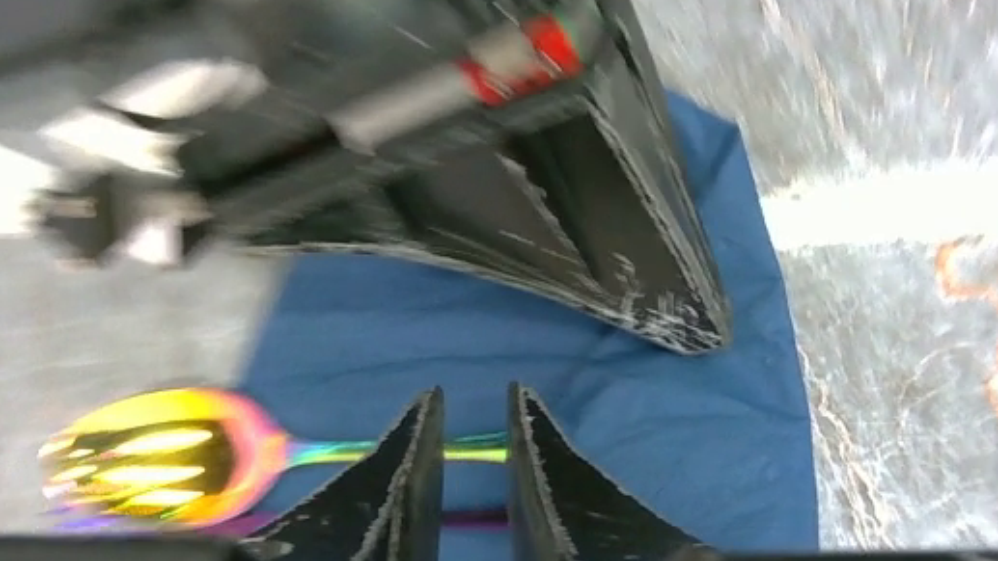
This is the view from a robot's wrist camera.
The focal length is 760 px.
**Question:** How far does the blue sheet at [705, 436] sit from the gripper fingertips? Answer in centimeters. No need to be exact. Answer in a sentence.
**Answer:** That's about 8 centimeters.

